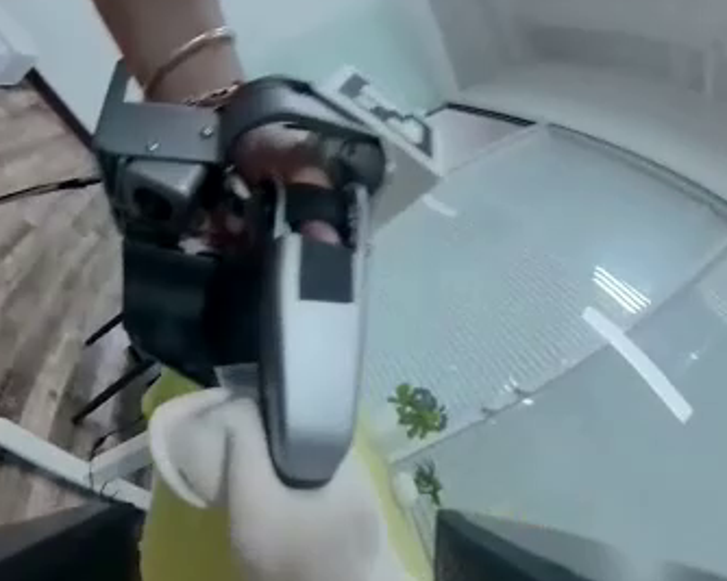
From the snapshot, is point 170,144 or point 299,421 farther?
point 170,144

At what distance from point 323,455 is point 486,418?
0.776 meters

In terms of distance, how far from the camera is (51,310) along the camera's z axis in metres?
0.798

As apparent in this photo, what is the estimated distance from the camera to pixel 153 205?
12.4 centimetres

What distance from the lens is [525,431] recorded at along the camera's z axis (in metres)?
0.719

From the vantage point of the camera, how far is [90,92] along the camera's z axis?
1.441 metres

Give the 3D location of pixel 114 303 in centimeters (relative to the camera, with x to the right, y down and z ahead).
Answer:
(-105.7, 2.1, 115.4)

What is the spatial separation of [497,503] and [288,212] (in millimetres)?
760

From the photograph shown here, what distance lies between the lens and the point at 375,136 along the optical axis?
14.5 centimetres

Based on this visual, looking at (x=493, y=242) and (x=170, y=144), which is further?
(x=493, y=242)

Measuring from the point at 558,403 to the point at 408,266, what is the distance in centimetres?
68.7

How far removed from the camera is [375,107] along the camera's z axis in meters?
0.160

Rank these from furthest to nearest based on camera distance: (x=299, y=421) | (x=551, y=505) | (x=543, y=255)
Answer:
(x=543, y=255)
(x=551, y=505)
(x=299, y=421)

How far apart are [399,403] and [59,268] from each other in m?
1.303

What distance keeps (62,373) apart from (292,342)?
1.104 metres

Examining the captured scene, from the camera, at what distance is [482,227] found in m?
1.289

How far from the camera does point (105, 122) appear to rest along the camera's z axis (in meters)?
0.114

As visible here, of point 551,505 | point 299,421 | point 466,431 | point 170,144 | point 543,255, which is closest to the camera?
point 299,421

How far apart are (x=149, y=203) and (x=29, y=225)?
4.587 feet

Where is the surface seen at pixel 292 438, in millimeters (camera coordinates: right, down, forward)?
(-21, 47, 96)

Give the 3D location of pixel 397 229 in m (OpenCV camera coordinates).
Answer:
(0.146, -0.258, 1.446)

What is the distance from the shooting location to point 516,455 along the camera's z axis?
68.6cm

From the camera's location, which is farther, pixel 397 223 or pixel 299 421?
pixel 397 223
